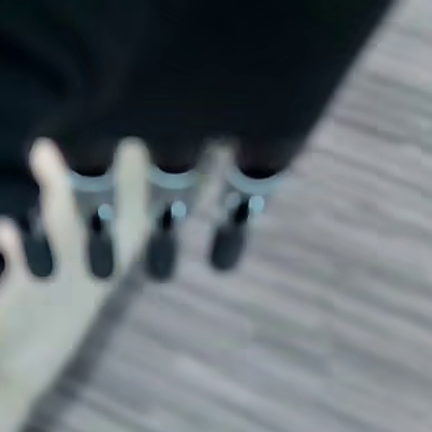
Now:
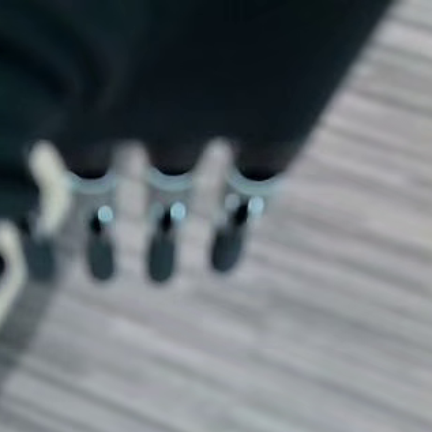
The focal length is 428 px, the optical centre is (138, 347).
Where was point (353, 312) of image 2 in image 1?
[413, 364]
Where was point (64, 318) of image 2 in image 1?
[126, 351]
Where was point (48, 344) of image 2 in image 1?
[111, 378]
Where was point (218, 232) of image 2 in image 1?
on the gripper
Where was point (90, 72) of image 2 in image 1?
on the gripper
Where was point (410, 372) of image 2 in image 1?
out of view
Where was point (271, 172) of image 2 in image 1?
on the gripper
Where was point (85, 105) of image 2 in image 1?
on the gripper
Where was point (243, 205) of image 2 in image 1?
on the gripper
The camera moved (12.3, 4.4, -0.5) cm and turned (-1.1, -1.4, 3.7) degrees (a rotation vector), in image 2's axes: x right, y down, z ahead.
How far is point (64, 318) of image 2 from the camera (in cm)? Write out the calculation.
In image 1: (126, 351)
Lens distortion: small
With the camera's turn undone = (126, 351) rotated by (1.1, 1.4, -3.7) degrees = (136, 343)
Disparity in x = 136 − 64 = 72 px
Pixels from centre = 136 − 138 = -2 px
Depth = (focal length × move right − pixels from centre × move ahead) ÷ disparity = (428 × 12.3 − (-2) × (-0.5)) ÷ 72 = (5264.4 − 1) ÷ 72 = 5263.4 ÷ 72 = 73.1 cm
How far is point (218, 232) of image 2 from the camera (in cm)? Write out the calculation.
In image 1: it moves with the camera, so can't triangulate
Depth ≈ 14.0 cm
